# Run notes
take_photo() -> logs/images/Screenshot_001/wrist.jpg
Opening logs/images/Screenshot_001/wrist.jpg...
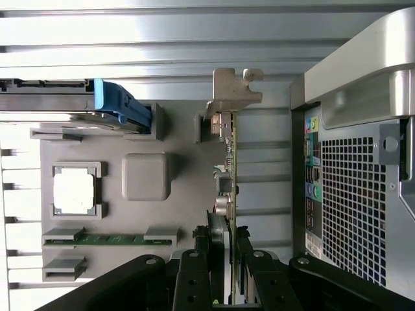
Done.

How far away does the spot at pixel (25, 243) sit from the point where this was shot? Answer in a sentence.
From the lens, the spot at pixel (25, 243) is about 11.9 inches away.

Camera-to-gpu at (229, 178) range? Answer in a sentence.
The camera sees the gpu at (229, 178) at a depth of 6.0 inches.

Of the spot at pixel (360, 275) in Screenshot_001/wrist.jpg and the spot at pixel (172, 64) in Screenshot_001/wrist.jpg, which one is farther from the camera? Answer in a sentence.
Between the spot at pixel (172, 64) in Screenshot_001/wrist.jpg and the spot at pixel (360, 275) in Screenshot_001/wrist.jpg, the greater distance from the camera belongs to the spot at pixel (172, 64) in Screenshot_001/wrist.jpg.

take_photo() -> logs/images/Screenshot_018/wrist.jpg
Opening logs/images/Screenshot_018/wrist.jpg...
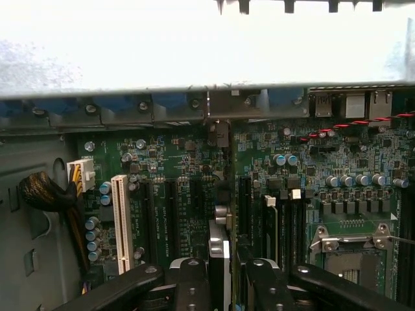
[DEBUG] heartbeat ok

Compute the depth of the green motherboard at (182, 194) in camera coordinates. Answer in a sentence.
The z-distance from the camera to the green motherboard at (182, 194) is 8.5 inches.

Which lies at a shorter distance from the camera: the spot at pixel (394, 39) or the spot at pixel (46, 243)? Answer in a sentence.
In the comparison between the spot at pixel (394, 39) and the spot at pixel (46, 243), the closer to the camera is the spot at pixel (394, 39).

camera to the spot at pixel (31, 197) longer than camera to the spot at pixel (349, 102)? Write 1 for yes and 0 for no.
0

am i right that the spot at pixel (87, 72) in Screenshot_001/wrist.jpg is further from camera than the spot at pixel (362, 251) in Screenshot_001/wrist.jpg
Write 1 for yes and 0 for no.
1

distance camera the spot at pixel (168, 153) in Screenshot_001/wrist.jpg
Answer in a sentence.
The spot at pixel (168, 153) in Screenshot_001/wrist.jpg has a depth from the camera of 11.6 inches.

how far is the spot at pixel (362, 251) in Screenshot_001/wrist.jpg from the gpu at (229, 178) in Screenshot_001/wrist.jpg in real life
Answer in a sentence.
From the gpu at (229, 178) in Screenshot_001/wrist.jpg to the spot at pixel (362, 251) in Screenshot_001/wrist.jpg it is 4.8 inches.

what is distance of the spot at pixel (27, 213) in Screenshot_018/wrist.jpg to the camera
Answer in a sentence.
The image puts the spot at pixel (27, 213) in Screenshot_018/wrist.jpg at a depth of 6.1 inches.

